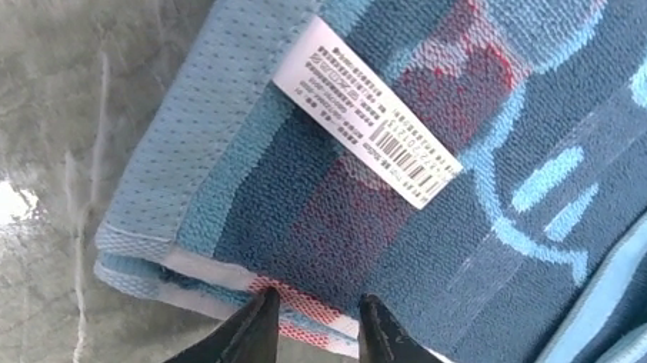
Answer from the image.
Operator: The white label at (322, 76) is how far from the camera? (in inches) Answer in JSON.
Robot: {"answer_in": 4.8}
Operator: What would you say the width of the white label at (322, 76) is? (in inches) Answer in JSON.
Robot: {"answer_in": 0.6}
Operator: If I'm looking through this camera, how far away is the towel at (602, 263)? (in inches) Answer in JSON.
Robot: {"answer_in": 7.5}
